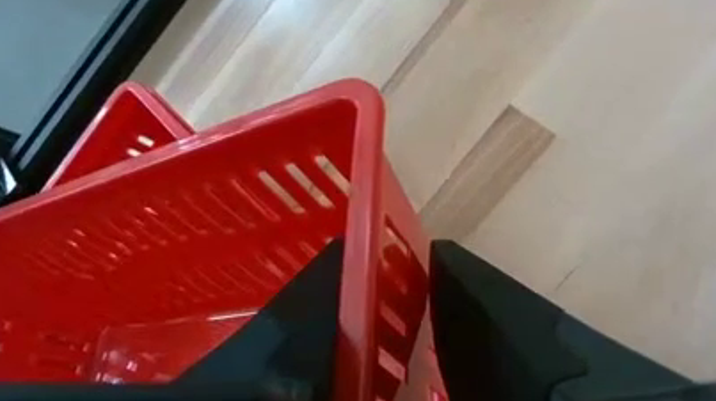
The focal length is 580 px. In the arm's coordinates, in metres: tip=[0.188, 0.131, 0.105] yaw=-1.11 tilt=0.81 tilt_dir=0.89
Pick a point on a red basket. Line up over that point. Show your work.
Red basket: pixel (89, 288)
Where the gripper would land: (394, 263)
Offset right in the picture ≈ -0.122 m
Offset up in the picture ≈ 0.009 m, after correcting for the viewing angle (in raw pixels, the point is below the landing spot)
Picture right, in the arm's axes = (cos(yaw), sin(yaw)) = (cos(-1.11), sin(-1.11)) = (0.445, -0.896)
Picture up, in the arm's axes = (-sin(yaw), cos(yaw)) = (0.896, 0.445)
Move = offset right · picture right + offset up · picture up = -0.122 · (0.445, -0.896) + 0.009 · (0.896, 0.445) = (-0.046, 0.113) m
New position = tip + move = (0.188, 0.131) + (-0.046, 0.113) = (0.142, 0.244) m
Distance to move = √((-0.046)² + 0.113²) = 0.122 m
Lined up before moving (within 0.02 m)? 0.122 ≥ 0.02, so no
